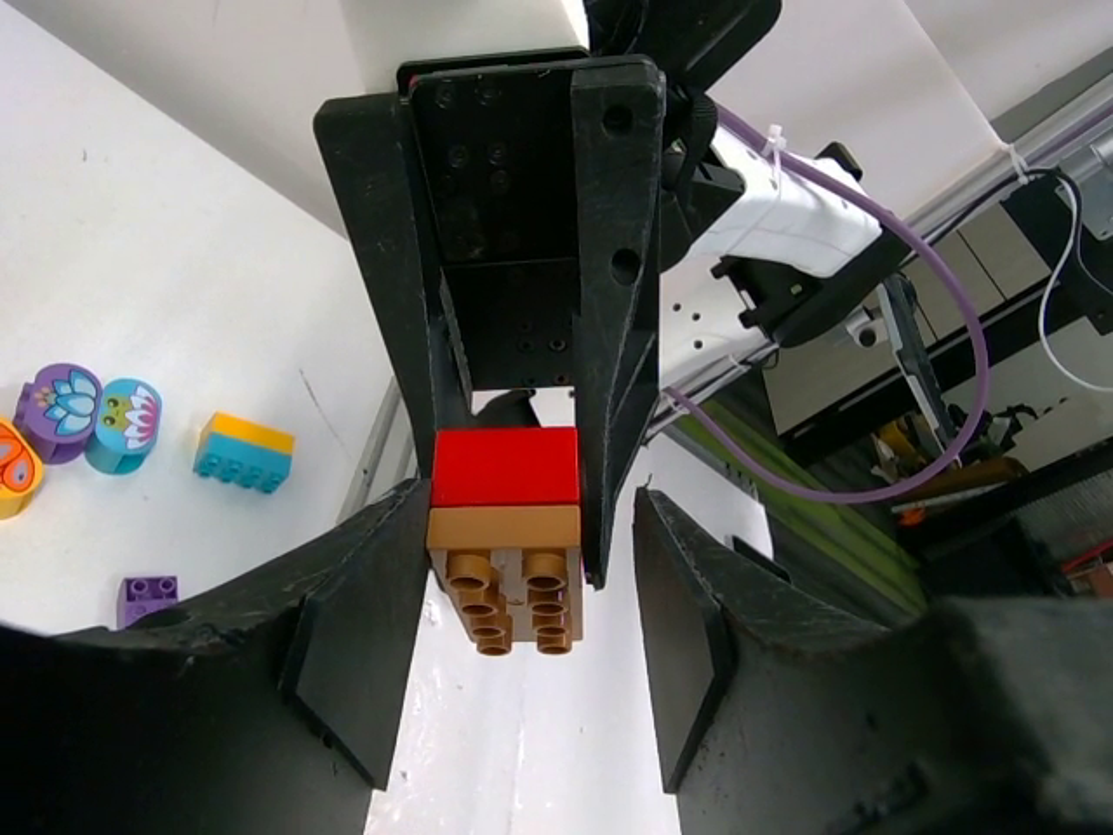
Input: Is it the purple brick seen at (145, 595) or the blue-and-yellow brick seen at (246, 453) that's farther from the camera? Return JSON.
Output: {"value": "blue-and-yellow brick"}
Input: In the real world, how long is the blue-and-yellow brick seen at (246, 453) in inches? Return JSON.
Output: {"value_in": 2.7}
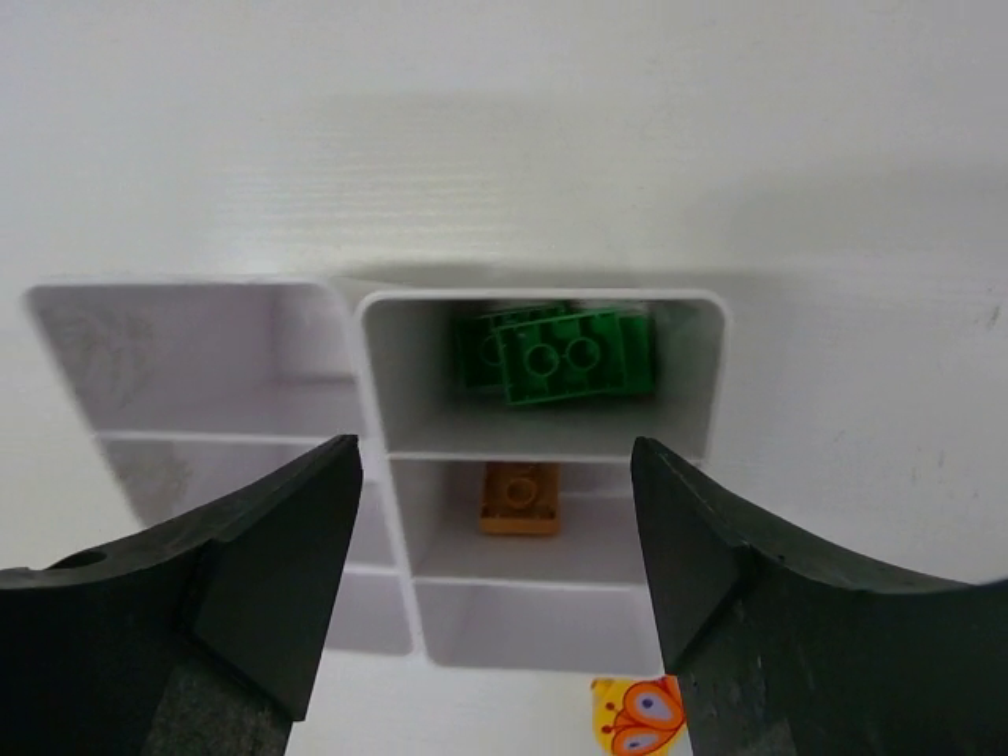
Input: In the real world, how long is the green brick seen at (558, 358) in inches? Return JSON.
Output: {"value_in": 1.8}
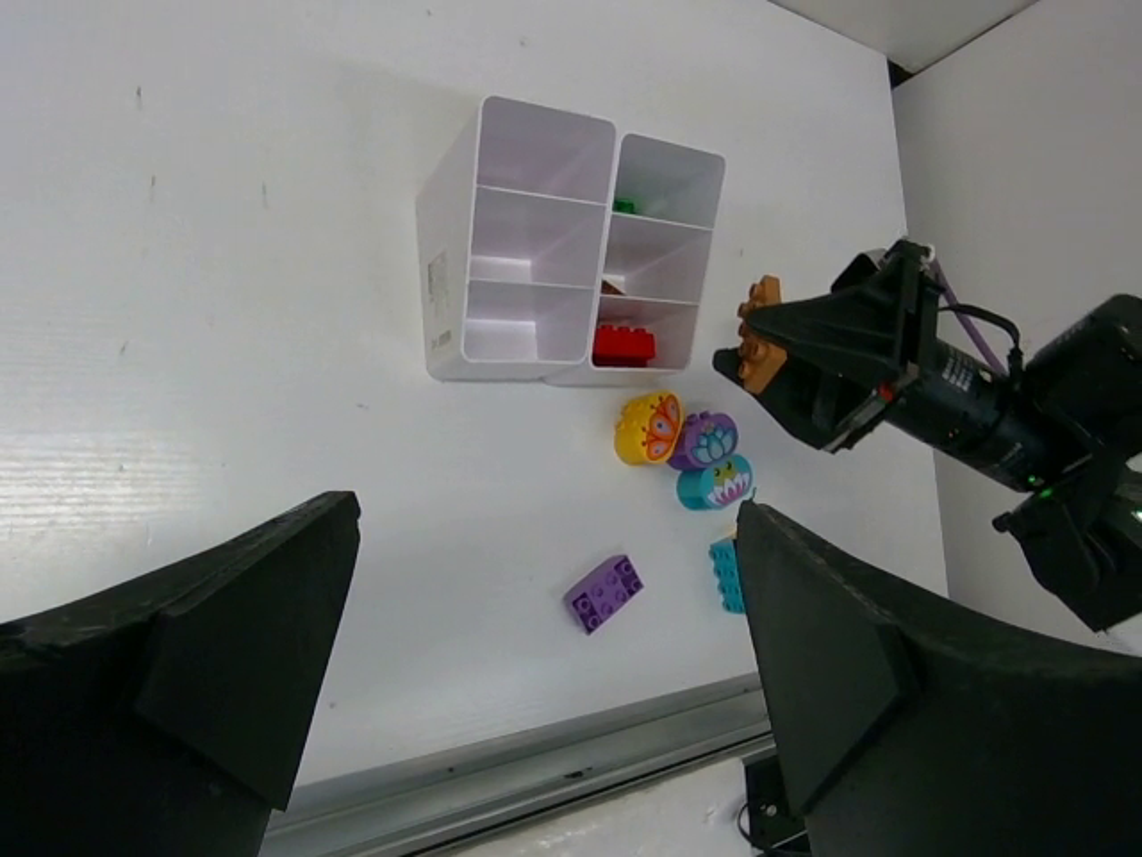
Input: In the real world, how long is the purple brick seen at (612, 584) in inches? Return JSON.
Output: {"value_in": 2.4}
